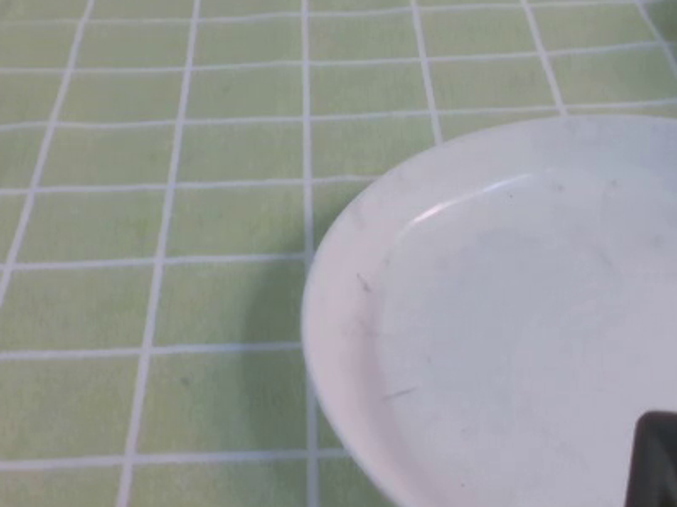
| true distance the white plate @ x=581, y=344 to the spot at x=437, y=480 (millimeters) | 64 |
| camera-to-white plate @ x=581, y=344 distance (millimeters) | 291 |
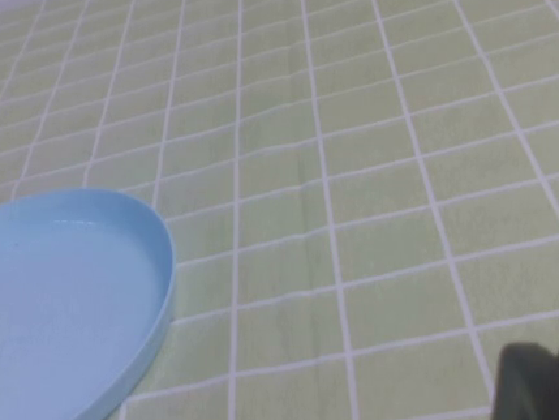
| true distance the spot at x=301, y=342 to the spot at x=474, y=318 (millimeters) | 70 |
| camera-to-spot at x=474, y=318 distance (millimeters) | 312 |
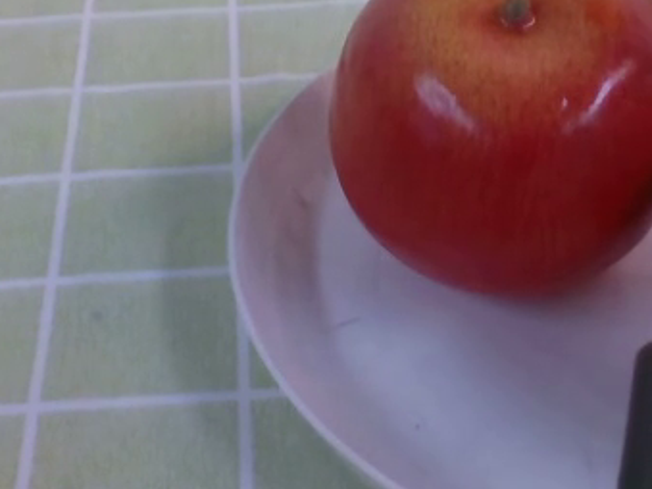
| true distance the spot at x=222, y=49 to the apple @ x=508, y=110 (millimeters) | 154 |
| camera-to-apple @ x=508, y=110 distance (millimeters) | 232 |
